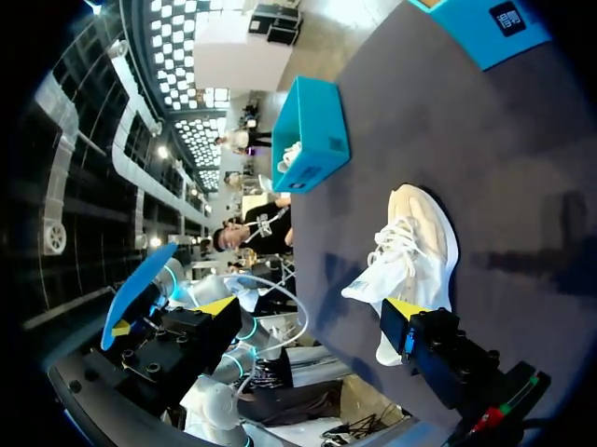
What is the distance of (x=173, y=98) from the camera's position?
458.2cm

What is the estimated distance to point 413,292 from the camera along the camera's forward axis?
0.702 feet

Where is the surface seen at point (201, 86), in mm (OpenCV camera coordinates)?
(-3461, -4518, 4238)

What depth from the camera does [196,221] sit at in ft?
23.88

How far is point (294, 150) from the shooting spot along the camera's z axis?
61.0 centimetres

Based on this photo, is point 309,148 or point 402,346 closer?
point 402,346

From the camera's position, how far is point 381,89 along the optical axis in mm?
354

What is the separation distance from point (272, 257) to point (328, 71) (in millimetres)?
2919

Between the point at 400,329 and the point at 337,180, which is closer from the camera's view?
the point at 400,329

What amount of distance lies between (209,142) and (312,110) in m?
8.30

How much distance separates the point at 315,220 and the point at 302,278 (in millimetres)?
322

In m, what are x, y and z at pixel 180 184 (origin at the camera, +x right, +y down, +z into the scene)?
(-5.583, -1.882, 6.872)

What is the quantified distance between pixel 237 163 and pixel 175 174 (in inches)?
111.03

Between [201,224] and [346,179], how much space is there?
8435 mm

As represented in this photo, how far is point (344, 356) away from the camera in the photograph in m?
0.55

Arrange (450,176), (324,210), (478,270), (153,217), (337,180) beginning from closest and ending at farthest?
(478,270) < (450,176) < (337,180) < (324,210) < (153,217)

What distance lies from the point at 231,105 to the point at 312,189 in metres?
7.72

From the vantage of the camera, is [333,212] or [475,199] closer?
[475,199]

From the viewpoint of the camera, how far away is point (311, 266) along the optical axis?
80.6cm

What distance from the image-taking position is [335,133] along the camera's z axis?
0.49 meters

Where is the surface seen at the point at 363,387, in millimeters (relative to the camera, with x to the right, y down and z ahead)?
(567, 1746, 1574)

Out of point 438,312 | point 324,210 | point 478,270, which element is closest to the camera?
point 438,312

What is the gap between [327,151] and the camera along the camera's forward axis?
0.48m
